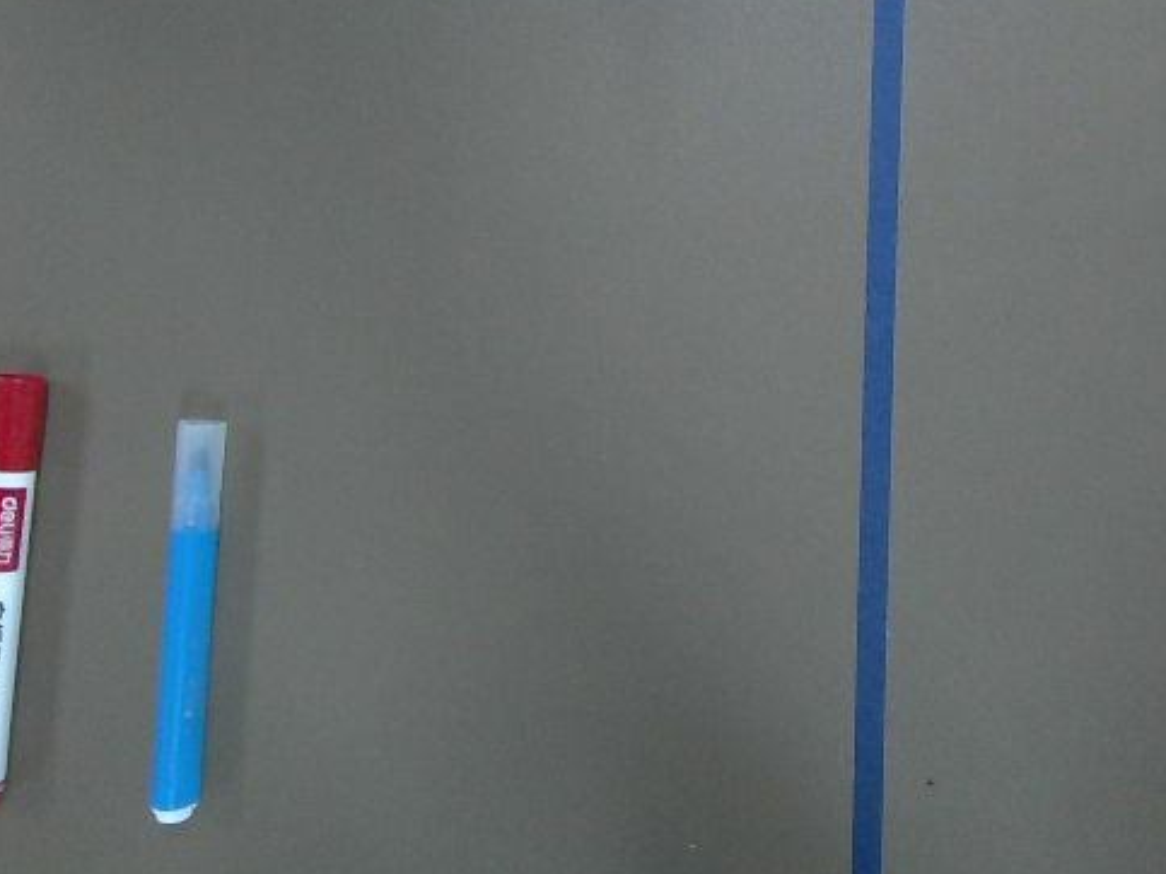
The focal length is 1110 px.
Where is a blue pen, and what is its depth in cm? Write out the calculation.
Pixel: (201, 438)
Opposite edges: (173, 823), (201, 420)
Size in pixels = √((201 - 173)² + (823 - 420)²) = 404 px
Real size ≈ 13.3 cm
Depth = focal length · real size / size in pixels = 1110 · 13.3 / 404 = 36.5 cm
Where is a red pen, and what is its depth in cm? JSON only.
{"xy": [20, 399], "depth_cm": 36.2}
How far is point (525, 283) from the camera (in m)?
0.375
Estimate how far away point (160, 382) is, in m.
0.375
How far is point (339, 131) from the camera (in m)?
0.373
